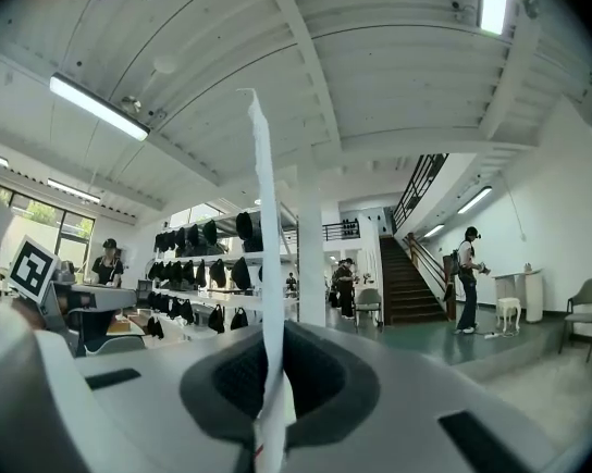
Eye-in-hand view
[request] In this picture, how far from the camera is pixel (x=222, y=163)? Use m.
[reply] About 2.15 meters from the camera.
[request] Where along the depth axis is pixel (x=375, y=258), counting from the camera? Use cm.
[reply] Approximately 307 centimeters.
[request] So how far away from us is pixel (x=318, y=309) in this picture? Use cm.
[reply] Estimated at 146 centimeters.
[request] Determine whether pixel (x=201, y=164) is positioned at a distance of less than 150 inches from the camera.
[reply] yep
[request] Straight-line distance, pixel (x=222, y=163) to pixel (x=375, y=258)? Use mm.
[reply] The distance is about 3161 millimeters.
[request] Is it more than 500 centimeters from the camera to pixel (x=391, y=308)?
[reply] nope
